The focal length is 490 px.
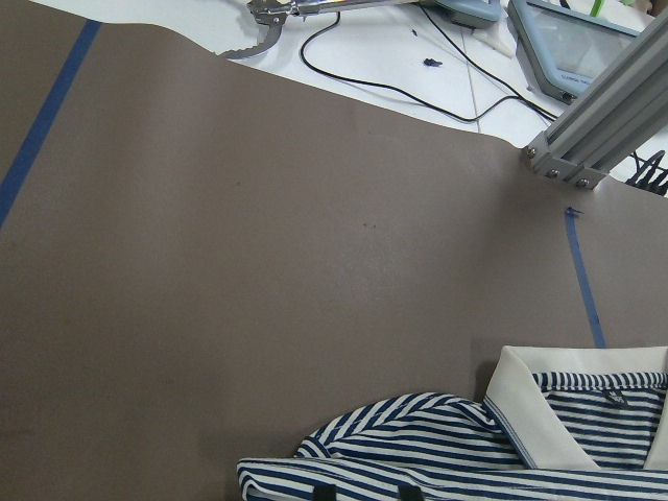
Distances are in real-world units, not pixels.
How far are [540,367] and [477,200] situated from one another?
14.0cm

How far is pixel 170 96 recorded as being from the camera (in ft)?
1.11

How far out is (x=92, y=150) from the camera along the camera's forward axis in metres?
0.30

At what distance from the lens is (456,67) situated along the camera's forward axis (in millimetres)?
682

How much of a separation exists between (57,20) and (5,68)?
59 mm

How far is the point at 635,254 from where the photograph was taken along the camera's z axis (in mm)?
426

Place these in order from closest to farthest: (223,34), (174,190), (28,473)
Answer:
(28,473) → (174,190) → (223,34)

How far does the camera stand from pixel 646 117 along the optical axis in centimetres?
36.9

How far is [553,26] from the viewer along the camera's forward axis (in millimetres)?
791

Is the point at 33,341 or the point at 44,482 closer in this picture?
the point at 44,482

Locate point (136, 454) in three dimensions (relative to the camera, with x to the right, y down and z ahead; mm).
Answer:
(-92, 93, 225)

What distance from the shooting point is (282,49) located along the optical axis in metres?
0.57

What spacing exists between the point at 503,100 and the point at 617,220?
0.30 meters

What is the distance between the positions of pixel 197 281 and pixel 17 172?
0.390 feet

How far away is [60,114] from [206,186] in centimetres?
10.0

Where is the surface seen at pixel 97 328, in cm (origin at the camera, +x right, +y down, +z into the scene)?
(-12.1, 3.8, 24.7)

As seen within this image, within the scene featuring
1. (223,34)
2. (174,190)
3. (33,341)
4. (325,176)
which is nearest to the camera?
(33,341)

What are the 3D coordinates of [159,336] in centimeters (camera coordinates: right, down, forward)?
(-9.2, 4.4, 25.5)

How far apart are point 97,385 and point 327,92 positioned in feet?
0.91

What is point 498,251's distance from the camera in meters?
0.37

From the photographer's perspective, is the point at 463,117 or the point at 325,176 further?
the point at 463,117

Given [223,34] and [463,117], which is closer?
[223,34]

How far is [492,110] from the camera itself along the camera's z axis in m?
0.66
